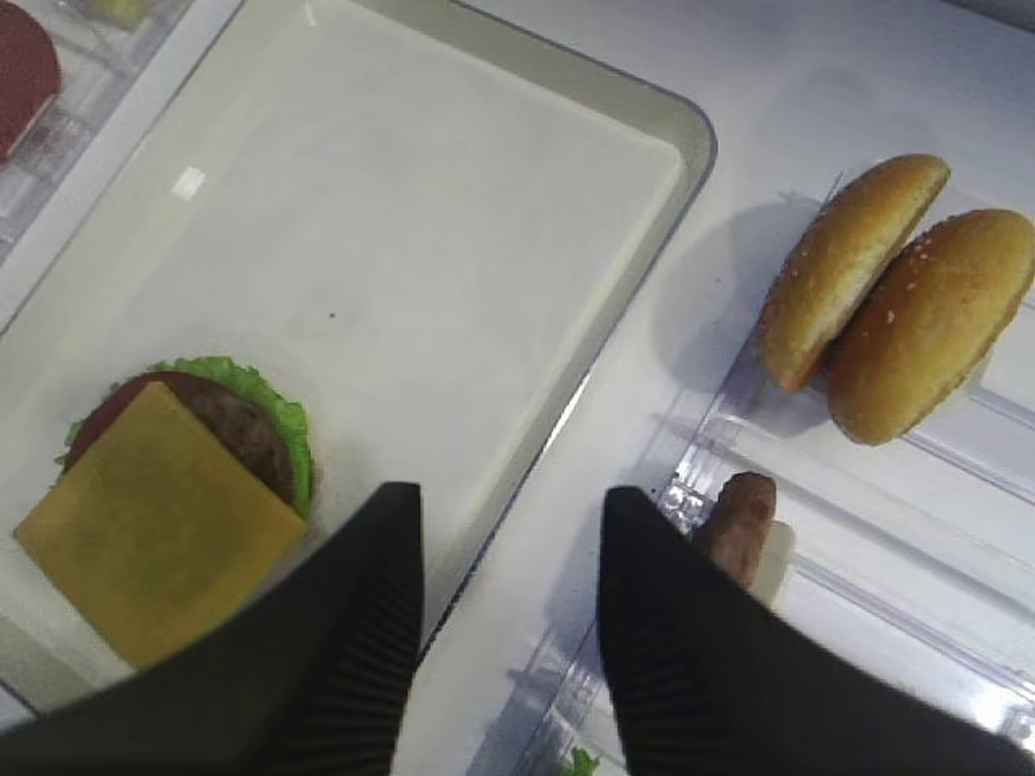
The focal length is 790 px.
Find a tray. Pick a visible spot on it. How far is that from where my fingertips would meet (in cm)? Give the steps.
Where the fingertips would meet: at (519, 525), depth: about 12.2 cm
Tray: at (405, 206), depth: about 38.9 cm
Ahead = object depth - fingertip depth = 38.9 - 12.2 = 26.7 cm
Right of the fingertips: about -5.7 cm
Down from the fingertips: about -10.3 cm
Straight-line distance = sqrt(ahead^2 + right^2 + down^2) = sqrt(26.7^2 + (-5.7)^2 + (-10.3)^2) = 29.2 cm
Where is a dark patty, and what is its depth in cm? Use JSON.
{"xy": [238, 424], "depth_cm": 32.8}
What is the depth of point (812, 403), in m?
0.337
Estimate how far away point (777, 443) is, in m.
0.335
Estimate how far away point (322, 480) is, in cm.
35.8
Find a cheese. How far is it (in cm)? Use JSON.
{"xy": [159, 534], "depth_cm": 31.4}
